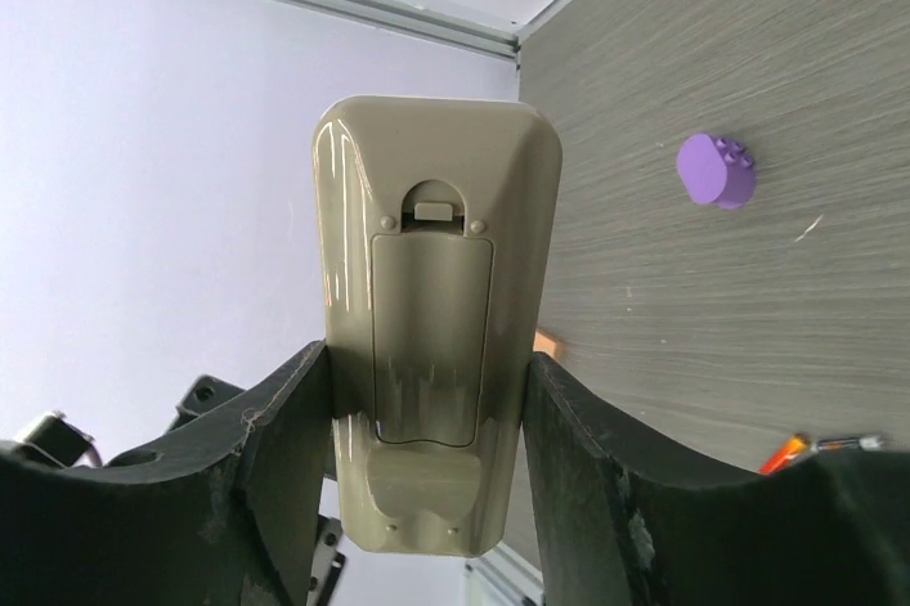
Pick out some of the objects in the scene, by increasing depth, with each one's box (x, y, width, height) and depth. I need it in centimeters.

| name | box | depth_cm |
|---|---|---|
| orange and black object | [759, 434, 52, 41] | 38.4 |
| purple plastic block | [677, 133, 79, 77] | 43.6 |

